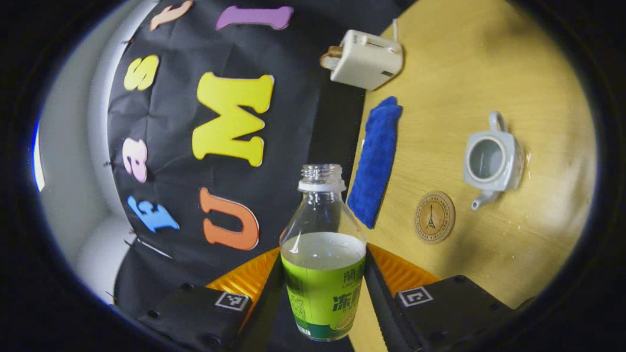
(1) How far away does the white toaster at (364, 59) sit from the point where this was shot? Measure in cm.
Solution: 32.9 centimetres.
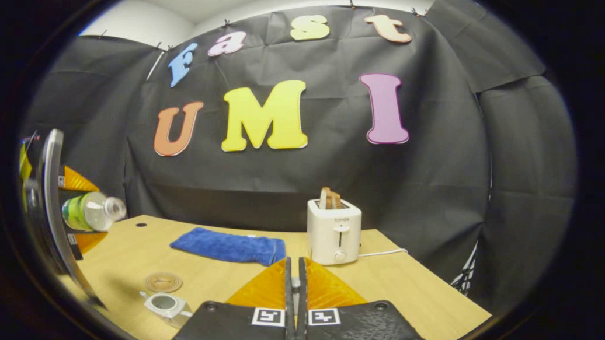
(2) How far away does the wooden table at (406, 287) sit from the point where this was shot? Measure in cm.
Solution: 28.4 centimetres.
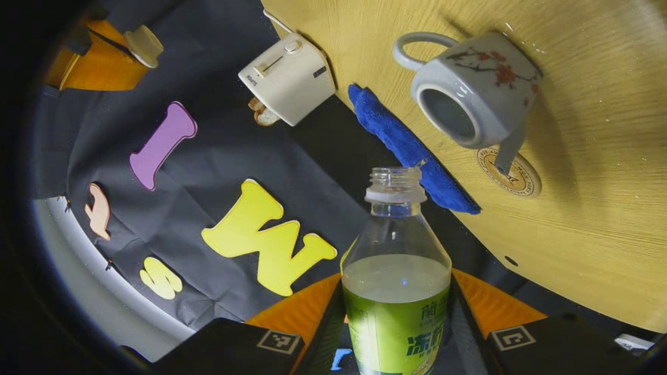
(3) How far away does the tilted bottle at (395, 292) sit from the point where this was shot? Measure in cm.
Solution: 9.4 centimetres.
